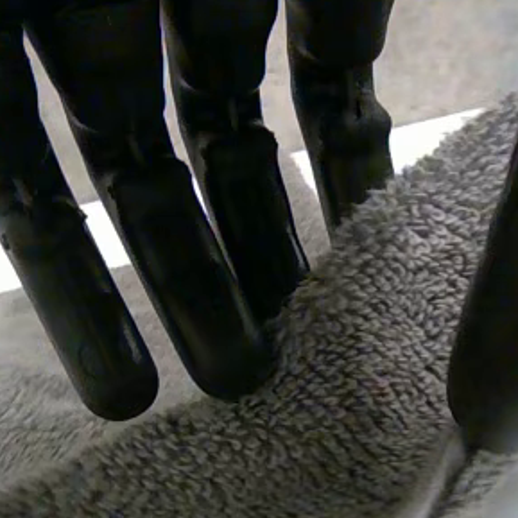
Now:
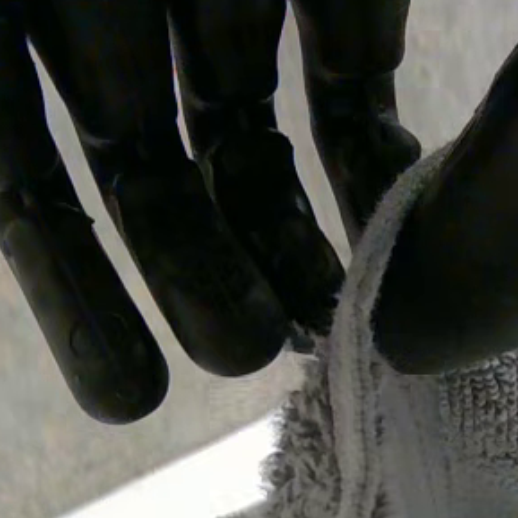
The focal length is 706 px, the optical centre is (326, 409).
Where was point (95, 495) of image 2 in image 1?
out of view
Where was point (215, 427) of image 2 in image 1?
out of view
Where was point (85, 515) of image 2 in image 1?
out of view
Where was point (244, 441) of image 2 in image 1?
out of view
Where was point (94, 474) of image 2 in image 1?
out of view
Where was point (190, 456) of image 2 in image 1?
out of view
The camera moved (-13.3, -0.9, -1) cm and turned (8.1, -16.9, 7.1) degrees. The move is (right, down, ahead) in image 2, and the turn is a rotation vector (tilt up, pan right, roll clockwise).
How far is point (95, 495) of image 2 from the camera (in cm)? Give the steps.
In image 1: out of view, so can't triangulate
Estimated depth ≈ 60.9 cm
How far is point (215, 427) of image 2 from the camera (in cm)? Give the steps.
In image 1: out of view, so can't triangulate
Estimated depth ≈ 64.5 cm
